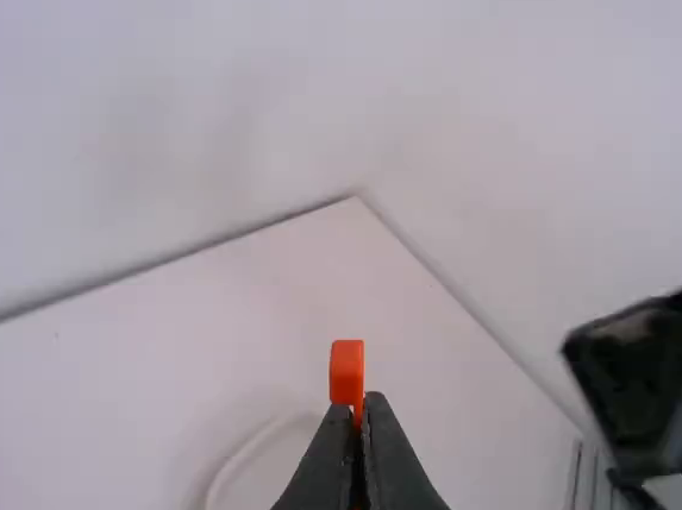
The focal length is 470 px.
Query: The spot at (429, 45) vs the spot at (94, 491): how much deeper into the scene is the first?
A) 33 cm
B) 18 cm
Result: A)
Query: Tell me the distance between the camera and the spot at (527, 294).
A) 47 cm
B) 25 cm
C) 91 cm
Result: C)
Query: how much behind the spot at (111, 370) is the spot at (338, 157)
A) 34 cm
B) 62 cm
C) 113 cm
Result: A)
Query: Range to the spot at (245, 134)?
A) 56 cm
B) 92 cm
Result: A)
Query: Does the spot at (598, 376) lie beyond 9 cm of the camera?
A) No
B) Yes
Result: B)
